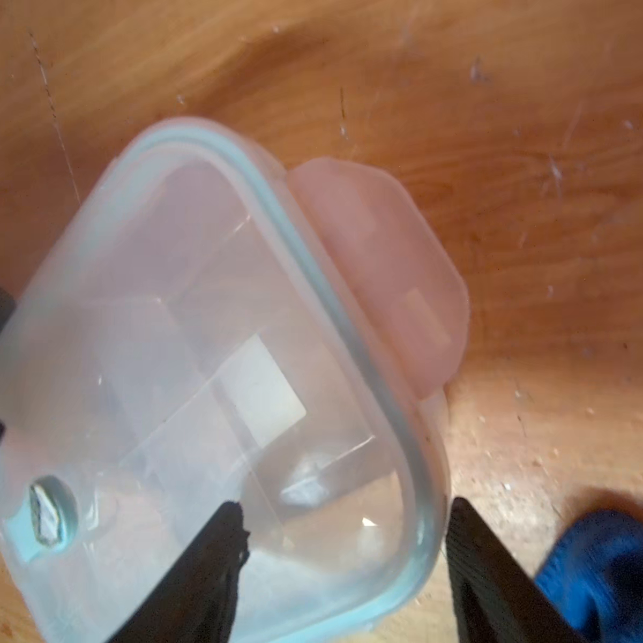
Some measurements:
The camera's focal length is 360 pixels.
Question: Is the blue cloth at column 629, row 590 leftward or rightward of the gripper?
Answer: Right for the blue cloth at column 629, row 590.

